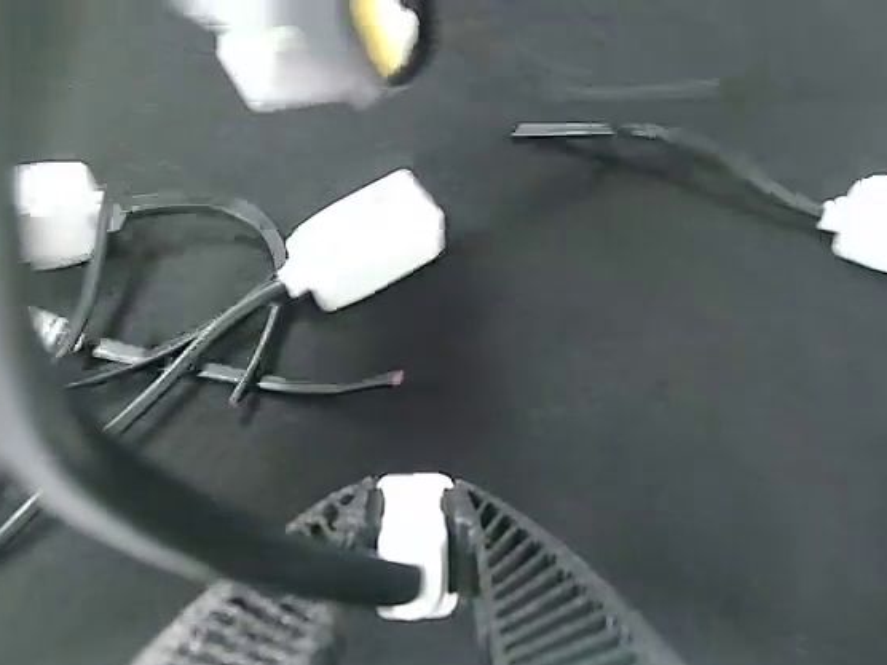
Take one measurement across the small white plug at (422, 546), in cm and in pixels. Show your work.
Physical span ≈ 1.1 cm
Opposite edges: (377, 546), (447, 546)
Span in the image = 447 − 377 = 70 px
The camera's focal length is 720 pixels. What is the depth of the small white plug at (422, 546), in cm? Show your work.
Depth = focal length × physical span ÷ span in the image = 720 × 1.1 ÷ 70 = 11.3 cm
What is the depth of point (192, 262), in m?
0.257
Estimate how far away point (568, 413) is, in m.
0.231
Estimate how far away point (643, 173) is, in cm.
26.8
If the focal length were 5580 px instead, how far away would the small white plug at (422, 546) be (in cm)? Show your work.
Depth = focal length × physical span ÷ span in the image = 5580 × 1.1 ÷ 70 = 87.7 cm
